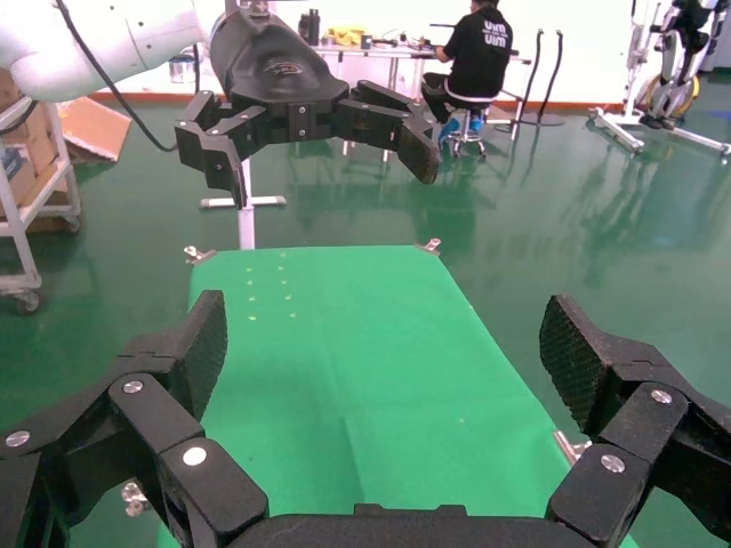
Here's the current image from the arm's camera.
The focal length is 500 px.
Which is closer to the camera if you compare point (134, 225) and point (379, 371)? point (379, 371)
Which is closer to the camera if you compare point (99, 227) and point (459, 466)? point (459, 466)
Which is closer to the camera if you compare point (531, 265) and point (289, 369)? point (289, 369)
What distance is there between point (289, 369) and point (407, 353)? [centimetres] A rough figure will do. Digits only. 22
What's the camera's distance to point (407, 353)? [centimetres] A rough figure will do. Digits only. 92
